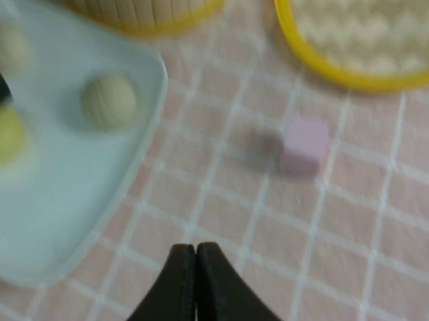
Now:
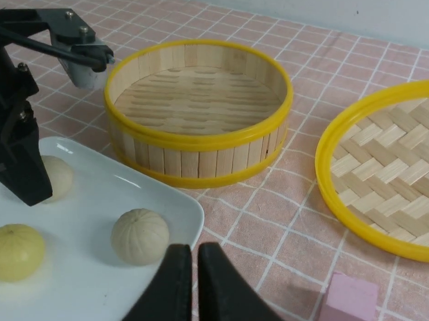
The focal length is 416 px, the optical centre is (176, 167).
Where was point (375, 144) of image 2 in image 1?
out of view
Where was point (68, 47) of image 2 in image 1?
moved
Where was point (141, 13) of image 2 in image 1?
out of view
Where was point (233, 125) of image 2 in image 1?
out of view
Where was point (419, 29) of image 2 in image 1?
out of view
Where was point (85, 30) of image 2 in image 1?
moved
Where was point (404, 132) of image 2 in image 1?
out of view
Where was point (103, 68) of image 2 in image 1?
moved
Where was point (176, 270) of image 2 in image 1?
on the gripper
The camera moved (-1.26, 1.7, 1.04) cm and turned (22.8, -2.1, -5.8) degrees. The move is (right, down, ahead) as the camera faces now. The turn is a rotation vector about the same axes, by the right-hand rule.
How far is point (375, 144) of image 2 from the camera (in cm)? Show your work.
Same point in image 1: out of view, so can't triangulate
Depth ≈ 48.3 cm
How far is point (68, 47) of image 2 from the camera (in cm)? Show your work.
Same point in image 1: it moved, so can't triangulate
Depth ≈ 28.6 cm
